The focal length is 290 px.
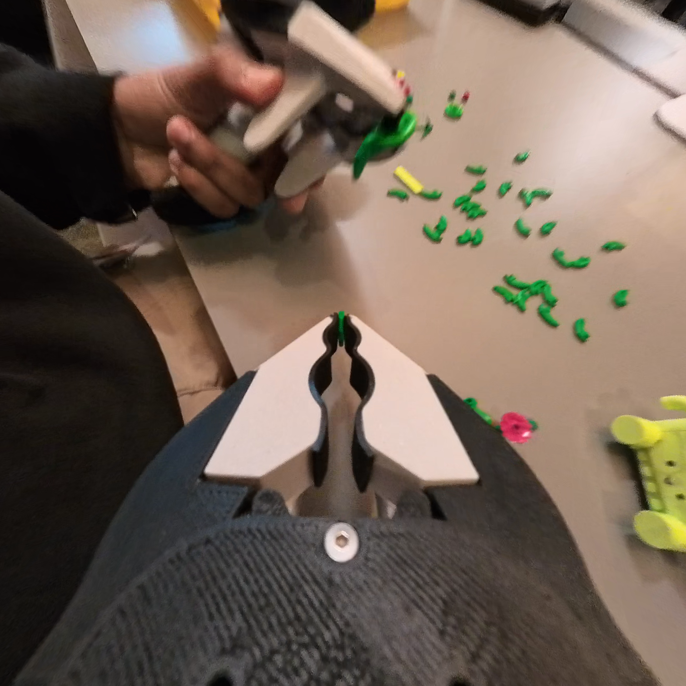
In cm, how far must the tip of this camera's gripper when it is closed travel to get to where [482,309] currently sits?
11.8

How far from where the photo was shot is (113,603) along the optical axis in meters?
0.04

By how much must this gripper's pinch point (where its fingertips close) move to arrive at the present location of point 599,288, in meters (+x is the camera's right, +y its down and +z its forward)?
(0.201, -0.028, 0.073)

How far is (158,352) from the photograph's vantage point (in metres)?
0.18

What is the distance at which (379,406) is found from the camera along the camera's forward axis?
8.2 cm

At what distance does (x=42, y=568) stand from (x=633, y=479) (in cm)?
29.5

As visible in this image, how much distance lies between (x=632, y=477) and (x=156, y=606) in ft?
0.79

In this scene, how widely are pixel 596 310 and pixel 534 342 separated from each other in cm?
6.3

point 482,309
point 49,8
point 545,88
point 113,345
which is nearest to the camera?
point 113,345

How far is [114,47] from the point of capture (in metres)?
0.31

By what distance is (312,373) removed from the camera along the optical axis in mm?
94

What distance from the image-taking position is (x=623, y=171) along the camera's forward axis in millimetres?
286

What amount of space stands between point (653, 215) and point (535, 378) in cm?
22.0

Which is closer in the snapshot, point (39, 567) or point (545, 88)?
point (39, 567)

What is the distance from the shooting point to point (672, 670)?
135 millimetres

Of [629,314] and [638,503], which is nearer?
[638,503]

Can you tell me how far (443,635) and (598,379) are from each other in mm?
222

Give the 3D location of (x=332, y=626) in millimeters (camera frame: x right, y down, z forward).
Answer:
(-1, 40, 41)

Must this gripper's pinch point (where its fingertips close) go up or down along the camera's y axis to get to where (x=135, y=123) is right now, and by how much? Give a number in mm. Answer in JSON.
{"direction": "up", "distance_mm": 124}

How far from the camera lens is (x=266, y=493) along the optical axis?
0.06 meters

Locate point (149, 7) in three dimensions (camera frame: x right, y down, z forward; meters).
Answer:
(-0.236, -0.409, 0.351)

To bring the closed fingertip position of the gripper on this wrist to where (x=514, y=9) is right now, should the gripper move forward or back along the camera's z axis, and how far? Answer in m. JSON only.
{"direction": "forward", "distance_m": 0.245}

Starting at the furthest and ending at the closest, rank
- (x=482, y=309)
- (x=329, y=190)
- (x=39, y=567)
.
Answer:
(x=329, y=190) > (x=482, y=309) > (x=39, y=567)

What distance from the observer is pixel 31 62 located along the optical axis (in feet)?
0.57

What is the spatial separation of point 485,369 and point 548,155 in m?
0.25

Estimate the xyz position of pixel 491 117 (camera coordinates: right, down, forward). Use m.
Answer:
(0.159, -0.242, 0.308)

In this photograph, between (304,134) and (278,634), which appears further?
(304,134)
